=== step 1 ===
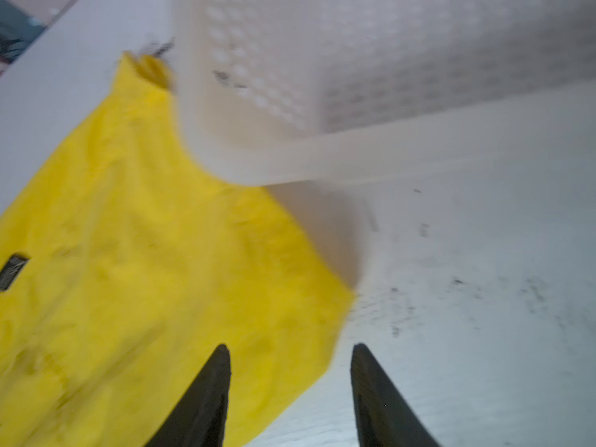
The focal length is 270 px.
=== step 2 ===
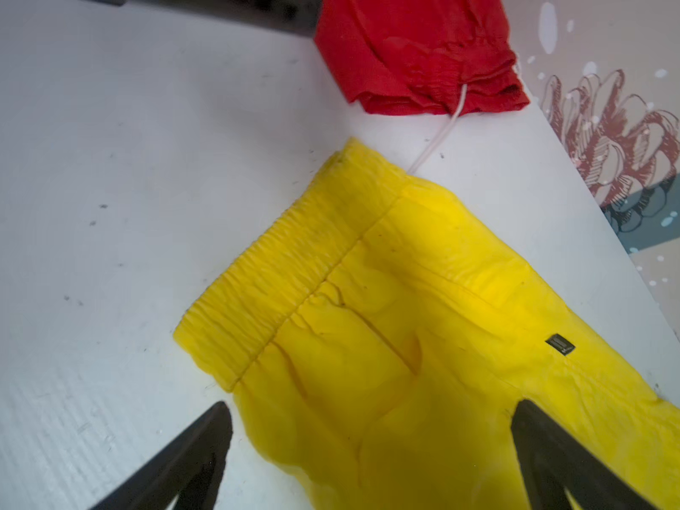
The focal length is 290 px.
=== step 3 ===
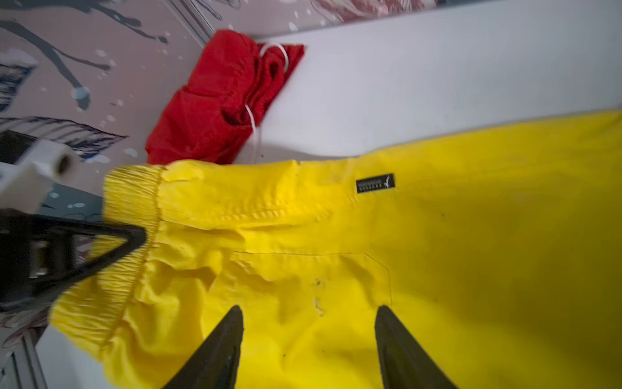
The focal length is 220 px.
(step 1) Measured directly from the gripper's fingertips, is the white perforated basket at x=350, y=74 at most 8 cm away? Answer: no
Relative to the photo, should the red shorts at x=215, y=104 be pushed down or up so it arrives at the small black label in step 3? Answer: down
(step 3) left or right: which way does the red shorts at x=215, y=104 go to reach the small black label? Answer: right
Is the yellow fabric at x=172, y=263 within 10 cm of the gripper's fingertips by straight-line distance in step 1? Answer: no
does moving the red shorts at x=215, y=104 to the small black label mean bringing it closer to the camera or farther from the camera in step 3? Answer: closer
